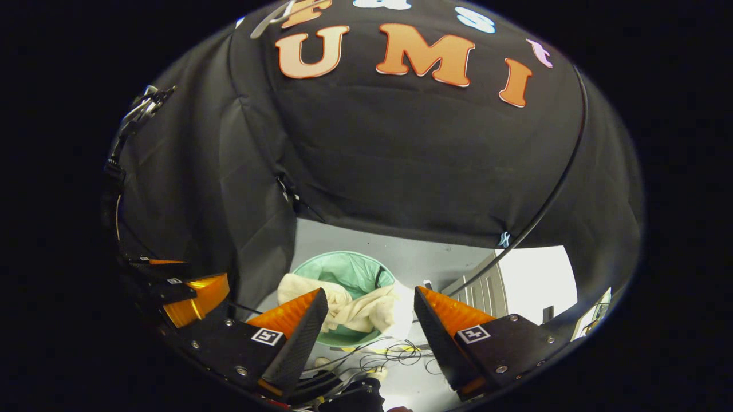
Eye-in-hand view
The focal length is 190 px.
In three-dimensional space, how far apart are the hamper at [349, 269] and the spot at pixel [347, 183]?
a. 189cm
b. 51cm
c. 98cm
d. 26cm
=> b.
Depth to the hamper at [349, 269], please.
a. 65cm
b. 37cm
=> a.
With the spot at pixel [363, 99] as zero, what's the depth of the spot at pixel [440, 246]?
a. 59cm
b. 277cm
c. 127cm
=> a.
Let me know the depth of the spot at pixel [327, 92].
a. 28cm
b. 58cm
=> b.
